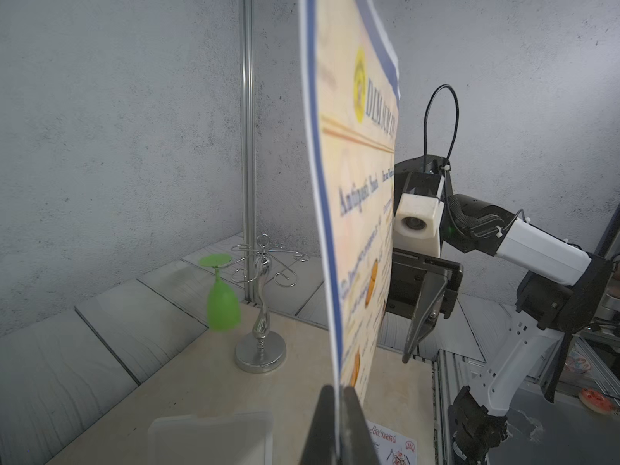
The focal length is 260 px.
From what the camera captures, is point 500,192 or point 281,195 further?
point 281,195

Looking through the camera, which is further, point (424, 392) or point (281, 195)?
point (281, 195)

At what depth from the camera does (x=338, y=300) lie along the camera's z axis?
81 millimetres

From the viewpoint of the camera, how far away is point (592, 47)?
50.4 cm

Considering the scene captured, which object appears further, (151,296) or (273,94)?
(273,94)

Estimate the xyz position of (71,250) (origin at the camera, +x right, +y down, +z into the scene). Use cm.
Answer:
(-43.0, 3.2, 50.6)

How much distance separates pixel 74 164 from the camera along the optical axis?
0.490m

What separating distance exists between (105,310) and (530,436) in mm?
996

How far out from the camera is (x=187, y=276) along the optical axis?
2.449 feet

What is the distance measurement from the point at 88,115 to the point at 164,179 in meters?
0.176

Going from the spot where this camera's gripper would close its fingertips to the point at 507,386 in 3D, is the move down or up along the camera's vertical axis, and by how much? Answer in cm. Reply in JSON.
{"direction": "down", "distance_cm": 21.5}

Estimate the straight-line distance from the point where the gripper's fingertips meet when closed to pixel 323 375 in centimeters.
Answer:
67.5

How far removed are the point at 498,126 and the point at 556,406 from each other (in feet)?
2.340

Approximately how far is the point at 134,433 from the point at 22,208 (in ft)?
1.425

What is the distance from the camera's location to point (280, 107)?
80.6 centimetres

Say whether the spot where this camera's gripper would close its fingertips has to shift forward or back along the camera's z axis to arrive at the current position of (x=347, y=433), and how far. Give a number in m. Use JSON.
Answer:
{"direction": "back", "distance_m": 0.027}

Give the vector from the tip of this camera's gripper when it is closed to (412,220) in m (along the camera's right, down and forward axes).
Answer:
(0.081, -0.064, 0.125)

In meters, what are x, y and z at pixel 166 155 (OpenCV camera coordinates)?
(-0.331, -0.165, 0.646)

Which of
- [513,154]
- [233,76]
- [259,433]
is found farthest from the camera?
[233,76]

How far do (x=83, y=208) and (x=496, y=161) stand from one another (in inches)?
35.20

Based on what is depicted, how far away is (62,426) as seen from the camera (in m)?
0.507

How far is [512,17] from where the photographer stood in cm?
54.3

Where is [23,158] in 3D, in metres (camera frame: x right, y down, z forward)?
(-0.428, -0.103, 0.433)

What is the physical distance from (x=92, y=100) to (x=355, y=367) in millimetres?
620

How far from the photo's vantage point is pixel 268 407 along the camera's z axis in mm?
598

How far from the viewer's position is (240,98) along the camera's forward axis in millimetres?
827

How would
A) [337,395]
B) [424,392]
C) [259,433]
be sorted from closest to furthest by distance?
[337,395]
[259,433]
[424,392]
